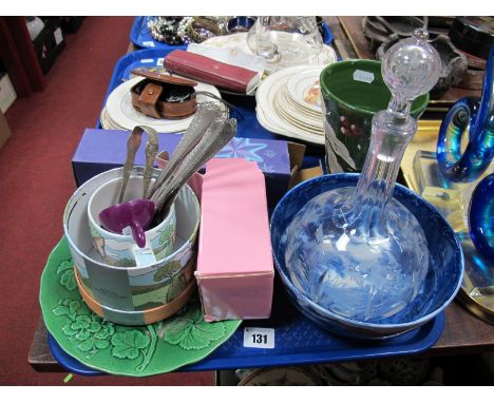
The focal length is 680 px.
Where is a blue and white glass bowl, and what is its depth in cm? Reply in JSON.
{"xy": [434, 279], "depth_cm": 75.3}
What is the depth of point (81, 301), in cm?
74.7
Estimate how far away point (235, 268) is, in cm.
68.5
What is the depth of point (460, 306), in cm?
79.0
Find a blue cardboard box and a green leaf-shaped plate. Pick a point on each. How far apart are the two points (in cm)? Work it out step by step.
Blue cardboard box: at (245, 148), depth: about 84.6 cm
Green leaf-shaped plate: at (124, 339), depth: about 72.1 cm
Gap across the image: about 24.9 cm
Depth gap = 84.6 - 72.1 = 12.5 cm
Distance = sqrt(gap across the image^2 + depth gap^2) = sqrt(24.9^2 + 12.5^2) = 27.9 cm
